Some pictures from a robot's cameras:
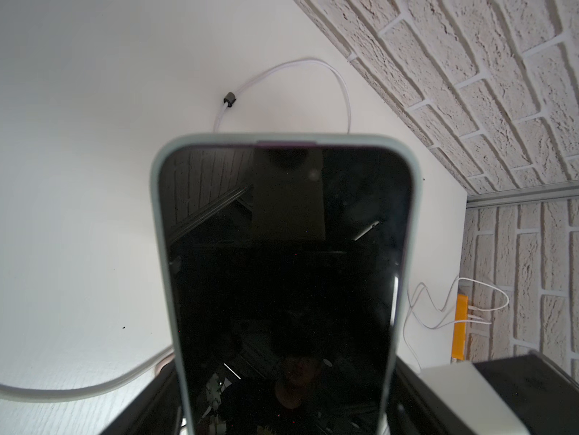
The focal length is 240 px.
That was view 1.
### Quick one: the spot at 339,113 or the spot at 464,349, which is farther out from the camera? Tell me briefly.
The spot at 464,349 is further away.

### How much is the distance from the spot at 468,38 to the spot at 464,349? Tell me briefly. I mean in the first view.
26.0 inches or so.

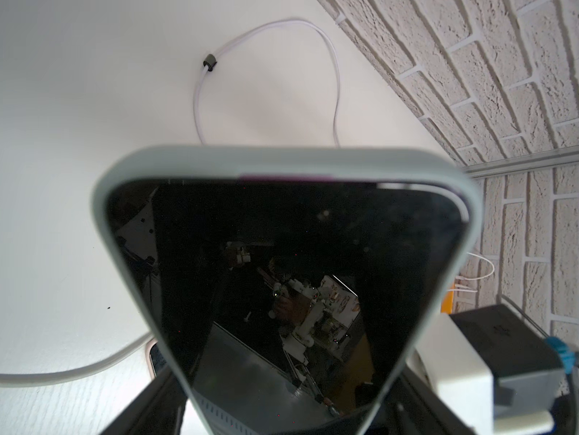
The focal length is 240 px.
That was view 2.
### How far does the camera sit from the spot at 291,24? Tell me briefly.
I'd estimate 14.9 inches.

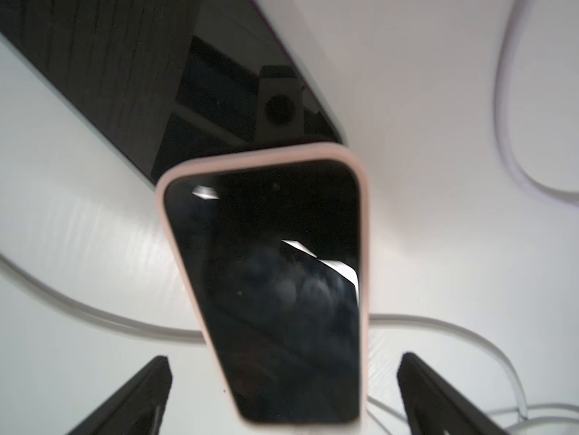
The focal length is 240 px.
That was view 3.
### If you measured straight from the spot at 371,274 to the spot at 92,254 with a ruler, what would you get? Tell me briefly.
~5.7 inches

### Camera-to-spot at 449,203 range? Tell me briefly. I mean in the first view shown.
Roughly 25.8 inches from the viewpoint.

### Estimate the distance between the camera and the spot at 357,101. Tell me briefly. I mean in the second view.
I'd estimate 18.3 inches.

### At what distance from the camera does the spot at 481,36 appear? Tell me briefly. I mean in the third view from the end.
The depth is 14.7 inches.

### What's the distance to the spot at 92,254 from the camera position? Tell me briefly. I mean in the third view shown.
Around 4.7 inches.

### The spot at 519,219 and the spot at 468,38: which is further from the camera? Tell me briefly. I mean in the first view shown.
The spot at 519,219 is further.

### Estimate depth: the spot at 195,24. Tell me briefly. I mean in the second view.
Looks like 11.5 inches.

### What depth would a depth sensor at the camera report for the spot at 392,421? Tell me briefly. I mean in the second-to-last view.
The spot at 392,421 sits about 3.3 inches away.

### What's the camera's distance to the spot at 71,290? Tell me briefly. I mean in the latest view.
It's about 4.9 inches away.

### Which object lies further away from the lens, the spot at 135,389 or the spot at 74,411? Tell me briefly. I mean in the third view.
Looks like the spot at 74,411.

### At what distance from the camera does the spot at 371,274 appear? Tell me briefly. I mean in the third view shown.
The depth is 5.2 inches.

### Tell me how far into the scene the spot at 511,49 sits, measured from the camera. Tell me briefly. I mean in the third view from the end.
Looks like 14.8 inches.

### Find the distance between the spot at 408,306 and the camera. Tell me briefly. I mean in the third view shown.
The depth is 5.6 inches.

